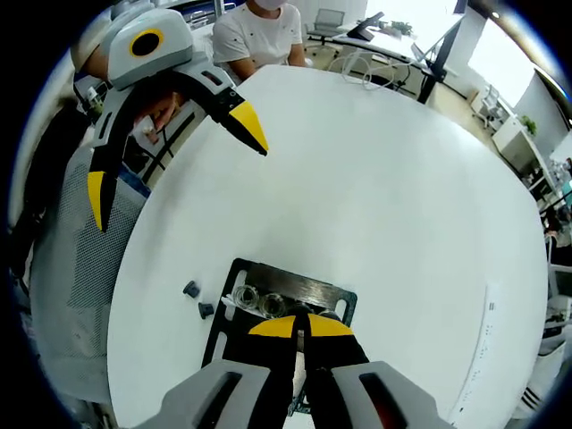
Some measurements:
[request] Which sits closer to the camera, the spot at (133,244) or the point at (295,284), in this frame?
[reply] the point at (295,284)
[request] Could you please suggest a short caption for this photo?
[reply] Robot grippers at a white table
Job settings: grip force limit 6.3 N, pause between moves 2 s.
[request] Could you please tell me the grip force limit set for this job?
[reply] The grip force limit is 6.3 N.
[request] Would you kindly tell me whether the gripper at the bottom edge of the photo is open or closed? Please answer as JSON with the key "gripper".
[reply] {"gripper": "closed"}
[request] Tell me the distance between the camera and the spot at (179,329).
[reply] 6.4 inches
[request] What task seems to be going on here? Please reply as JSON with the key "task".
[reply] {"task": "handling small items in a black tray on a white table"}
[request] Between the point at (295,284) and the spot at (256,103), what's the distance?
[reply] 13.2 inches
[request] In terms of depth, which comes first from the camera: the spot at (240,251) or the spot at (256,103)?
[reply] the spot at (240,251)
